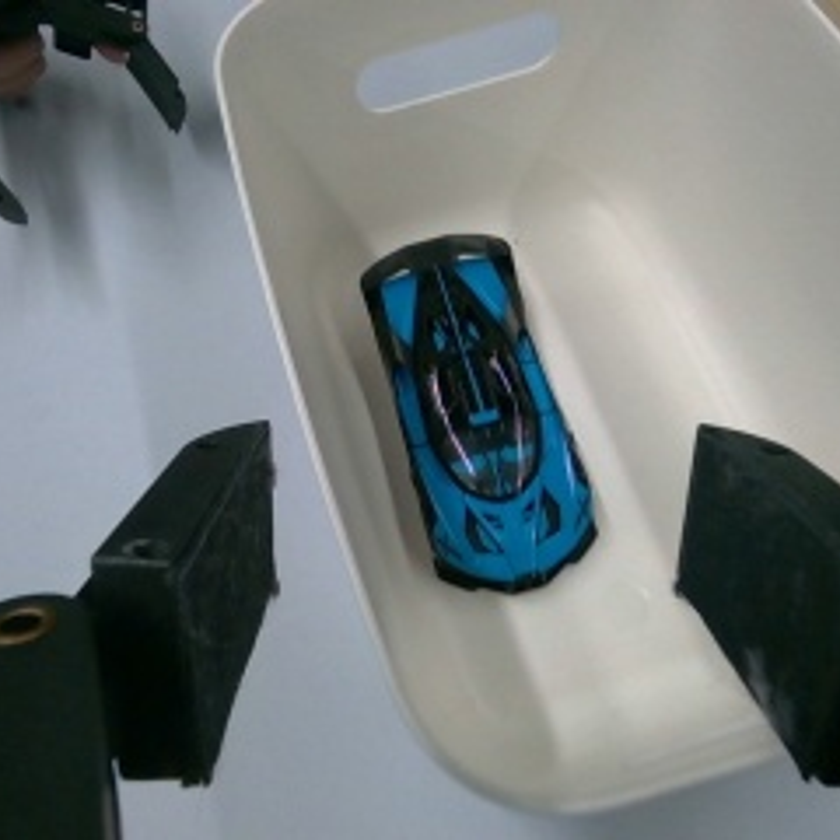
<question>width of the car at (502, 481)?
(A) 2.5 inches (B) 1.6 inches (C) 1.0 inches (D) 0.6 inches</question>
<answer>(A) 2.5 inches</answer>
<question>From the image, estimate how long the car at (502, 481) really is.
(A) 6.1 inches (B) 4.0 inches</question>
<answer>(A) 6.1 inches</answer>
